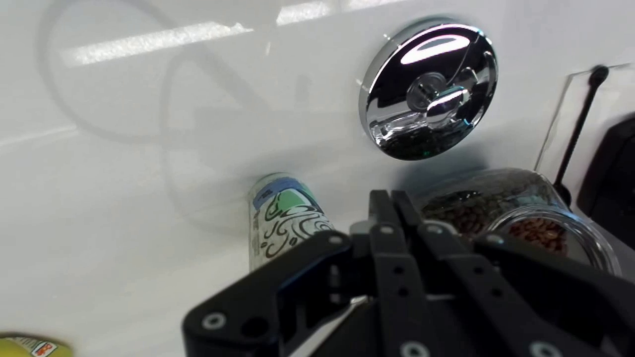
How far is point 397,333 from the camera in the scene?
2.85 inches

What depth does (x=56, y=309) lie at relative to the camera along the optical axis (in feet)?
1.173

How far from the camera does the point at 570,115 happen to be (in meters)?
0.404

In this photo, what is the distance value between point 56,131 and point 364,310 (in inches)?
10.81

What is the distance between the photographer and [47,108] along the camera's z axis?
0.253 m

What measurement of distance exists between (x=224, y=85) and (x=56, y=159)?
0.139m

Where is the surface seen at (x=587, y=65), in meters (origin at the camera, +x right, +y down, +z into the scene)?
(0.269, -0.116, 0.369)

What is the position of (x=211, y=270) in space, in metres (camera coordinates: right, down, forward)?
(-0.116, 0.097, 0.387)

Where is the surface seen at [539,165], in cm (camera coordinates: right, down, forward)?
(26.3, -1.7, 44.0)

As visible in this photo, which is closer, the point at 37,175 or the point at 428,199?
the point at 37,175

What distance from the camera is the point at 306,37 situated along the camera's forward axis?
275mm

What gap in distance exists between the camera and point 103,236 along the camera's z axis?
325 millimetres

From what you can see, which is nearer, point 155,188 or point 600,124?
point 155,188

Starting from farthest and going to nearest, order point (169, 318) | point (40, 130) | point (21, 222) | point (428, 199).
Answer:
point (169, 318) > point (428, 199) > point (21, 222) > point (40, 130)

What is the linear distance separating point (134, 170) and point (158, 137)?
0.122ft

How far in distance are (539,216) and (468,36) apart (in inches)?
6.32

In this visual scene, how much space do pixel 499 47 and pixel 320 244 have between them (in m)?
0.299

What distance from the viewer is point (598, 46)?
35.9 cm

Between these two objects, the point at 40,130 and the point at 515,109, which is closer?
the point at 40,130

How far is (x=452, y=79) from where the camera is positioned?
0.317m

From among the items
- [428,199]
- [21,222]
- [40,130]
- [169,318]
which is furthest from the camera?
[169,318]

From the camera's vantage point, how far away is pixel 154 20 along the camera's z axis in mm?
241
